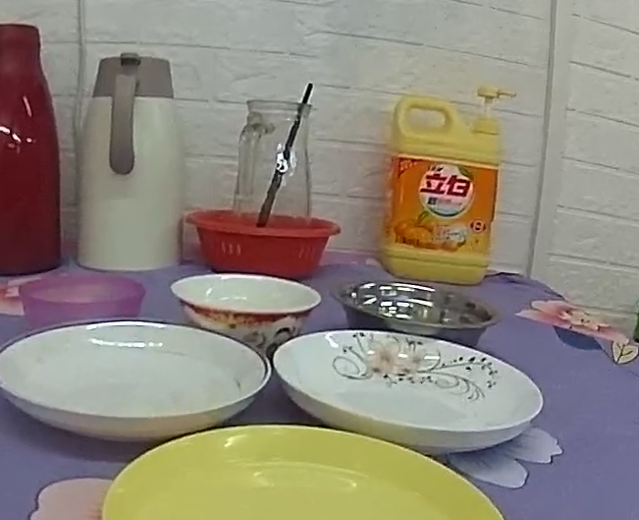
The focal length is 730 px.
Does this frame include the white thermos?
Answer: yes
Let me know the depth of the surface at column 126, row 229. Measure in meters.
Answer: 0.824
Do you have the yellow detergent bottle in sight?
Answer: yes
